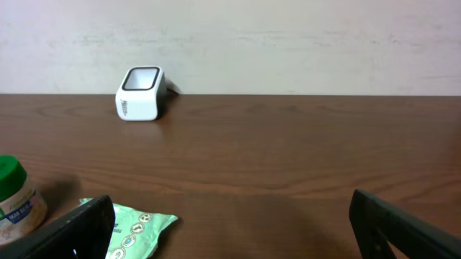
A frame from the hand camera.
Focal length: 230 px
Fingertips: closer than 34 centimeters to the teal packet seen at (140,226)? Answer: Yes.
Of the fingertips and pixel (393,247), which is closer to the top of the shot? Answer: The fingertips are closer to the top edge than pixel (393,247).
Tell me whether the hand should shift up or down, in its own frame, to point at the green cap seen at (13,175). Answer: For pointing at the green cap seen at (13,175), the required vertical shift in the gripper's own frame is down.
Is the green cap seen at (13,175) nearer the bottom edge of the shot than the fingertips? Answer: No.
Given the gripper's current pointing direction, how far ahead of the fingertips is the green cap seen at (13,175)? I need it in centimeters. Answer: Roughly 13.3 centimeters ahead of the tips.
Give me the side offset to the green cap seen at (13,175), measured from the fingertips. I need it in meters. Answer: 0.233 meters left, more or less.
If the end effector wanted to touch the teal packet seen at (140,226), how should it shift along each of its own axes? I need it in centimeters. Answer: Shift 9.7 centimeters left, 13.0 centimeters down and 11.3 centimeters forward.
